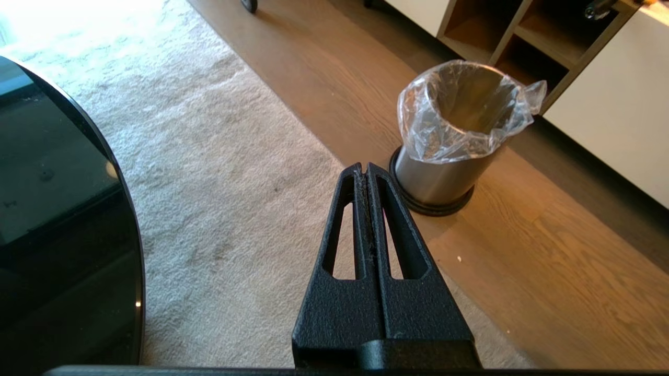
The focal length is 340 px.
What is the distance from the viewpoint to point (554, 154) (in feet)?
3.20

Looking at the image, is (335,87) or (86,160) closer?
(86,160)

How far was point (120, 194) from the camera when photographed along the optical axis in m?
0.35

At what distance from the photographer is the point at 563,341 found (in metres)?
0.74

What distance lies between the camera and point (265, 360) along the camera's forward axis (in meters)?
0.68

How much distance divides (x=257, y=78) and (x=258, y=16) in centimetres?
31.5

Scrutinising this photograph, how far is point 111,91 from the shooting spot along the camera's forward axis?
995 mm

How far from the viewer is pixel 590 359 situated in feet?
2.38

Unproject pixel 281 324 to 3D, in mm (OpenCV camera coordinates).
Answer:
(-115, 270, 717)

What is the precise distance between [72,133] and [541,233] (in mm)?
953

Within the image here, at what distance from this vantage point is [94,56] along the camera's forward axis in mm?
1060

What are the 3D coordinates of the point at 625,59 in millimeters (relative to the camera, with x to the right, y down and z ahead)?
(577, -273, 679)

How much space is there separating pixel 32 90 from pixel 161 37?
0.84 metres

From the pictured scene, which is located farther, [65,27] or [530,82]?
[65,27]

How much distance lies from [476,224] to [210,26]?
1053 mm

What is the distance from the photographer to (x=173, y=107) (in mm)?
977

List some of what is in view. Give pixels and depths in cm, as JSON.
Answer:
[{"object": "dark round tabletop", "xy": [52, 208], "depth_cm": 33.4}]

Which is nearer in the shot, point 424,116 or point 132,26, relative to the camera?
point 424,116
